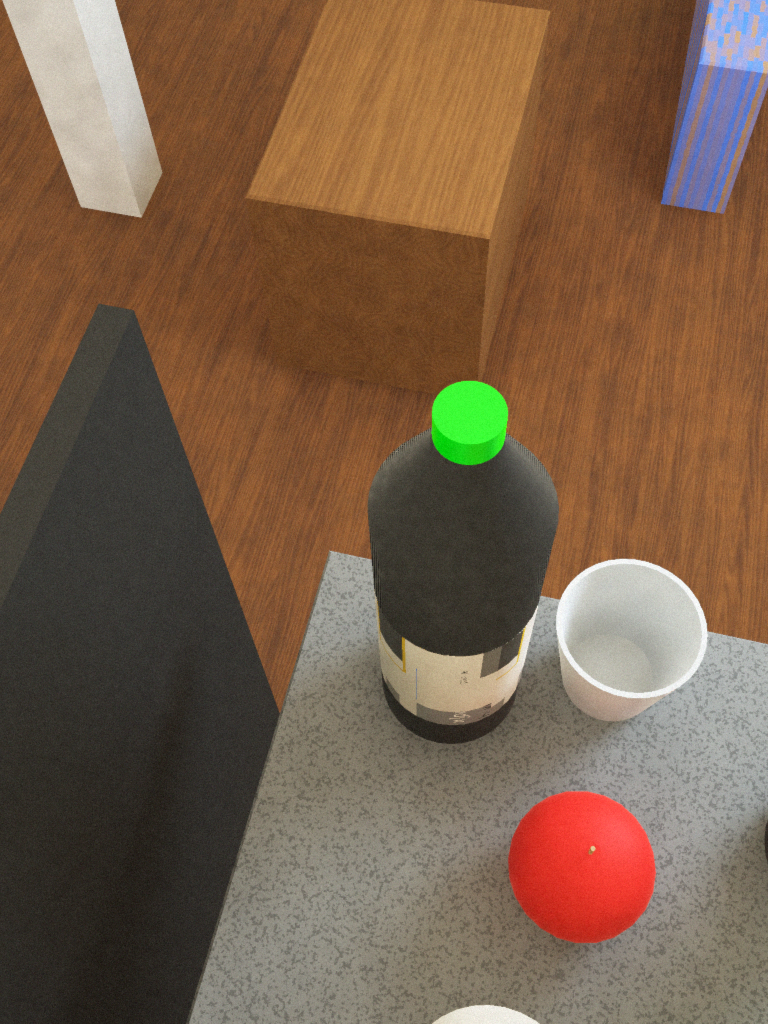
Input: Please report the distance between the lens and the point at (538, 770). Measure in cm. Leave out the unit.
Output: 67.6
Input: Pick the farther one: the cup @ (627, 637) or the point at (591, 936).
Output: cup @ (627, 637)
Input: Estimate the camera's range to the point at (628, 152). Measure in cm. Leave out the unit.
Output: 204.4
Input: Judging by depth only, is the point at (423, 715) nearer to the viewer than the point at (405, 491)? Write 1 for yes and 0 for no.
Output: 0
